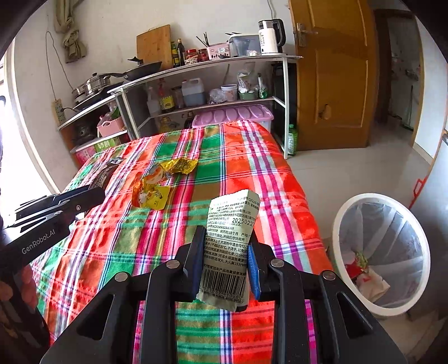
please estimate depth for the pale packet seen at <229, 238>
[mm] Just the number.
99

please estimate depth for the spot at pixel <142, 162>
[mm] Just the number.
366

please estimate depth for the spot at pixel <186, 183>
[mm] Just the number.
283

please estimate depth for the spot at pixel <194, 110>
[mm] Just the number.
1241

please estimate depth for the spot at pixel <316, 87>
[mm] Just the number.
897

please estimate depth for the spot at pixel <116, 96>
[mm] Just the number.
808

